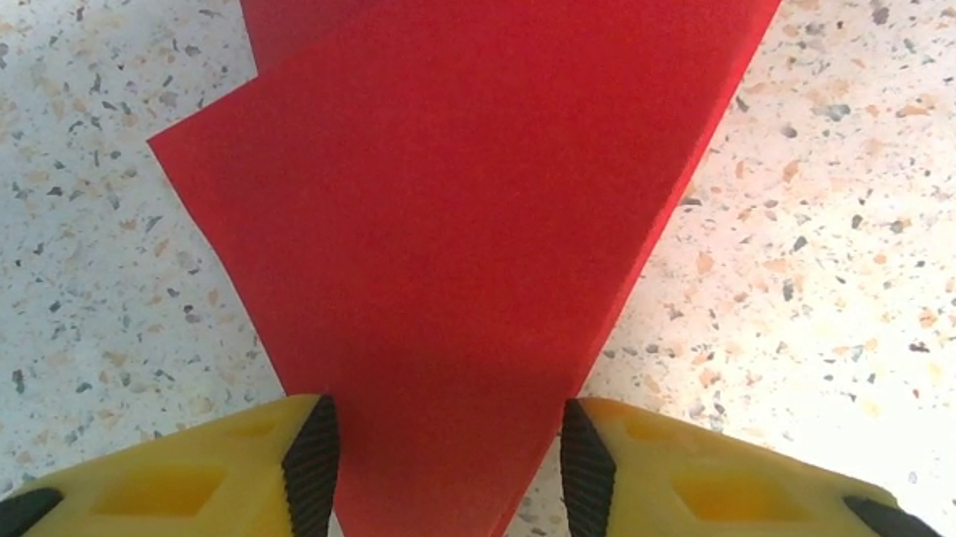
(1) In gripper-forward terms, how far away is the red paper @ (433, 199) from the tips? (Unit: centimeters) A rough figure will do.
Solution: 3
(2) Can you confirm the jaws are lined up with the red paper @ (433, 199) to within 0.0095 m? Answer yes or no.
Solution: no
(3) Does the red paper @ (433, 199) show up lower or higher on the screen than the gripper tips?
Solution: higher
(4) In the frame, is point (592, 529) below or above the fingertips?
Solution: below
